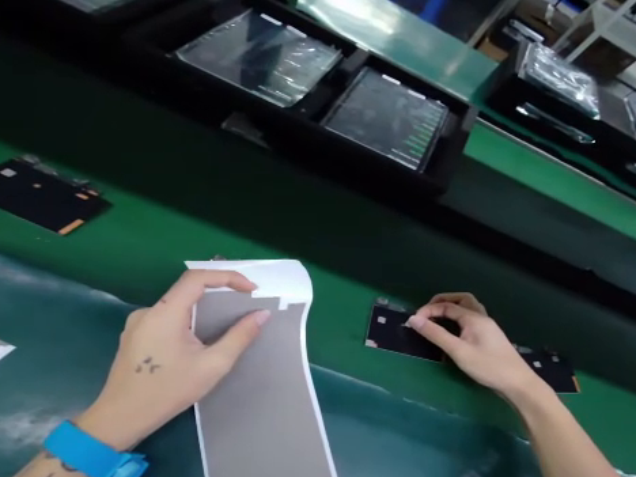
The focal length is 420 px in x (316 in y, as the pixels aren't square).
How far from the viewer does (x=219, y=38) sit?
0.61m

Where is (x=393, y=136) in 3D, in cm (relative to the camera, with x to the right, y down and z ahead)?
(10.5, -17.9, 60.5)

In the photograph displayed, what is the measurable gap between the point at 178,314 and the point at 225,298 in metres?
0.04

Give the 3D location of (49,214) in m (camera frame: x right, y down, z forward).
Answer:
(-0.223, -0.022, 0.393)

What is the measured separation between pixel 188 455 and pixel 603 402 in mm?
455

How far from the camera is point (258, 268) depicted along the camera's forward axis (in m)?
0.35

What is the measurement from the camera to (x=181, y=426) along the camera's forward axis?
0.983ft

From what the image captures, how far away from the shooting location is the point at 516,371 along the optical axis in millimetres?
342

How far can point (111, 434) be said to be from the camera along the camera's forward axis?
0.808 ft

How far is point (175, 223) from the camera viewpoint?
42.2cm

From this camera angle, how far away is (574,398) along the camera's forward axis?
42.2 centimetres

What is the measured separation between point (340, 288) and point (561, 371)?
11.57 inches

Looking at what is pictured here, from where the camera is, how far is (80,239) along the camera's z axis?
38.0 cm

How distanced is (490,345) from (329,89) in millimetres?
485

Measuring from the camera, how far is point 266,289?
0.34 m

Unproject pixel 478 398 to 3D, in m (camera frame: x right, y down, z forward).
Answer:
(0.160, 0.212, 0.382)

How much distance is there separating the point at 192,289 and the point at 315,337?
140 millimetres
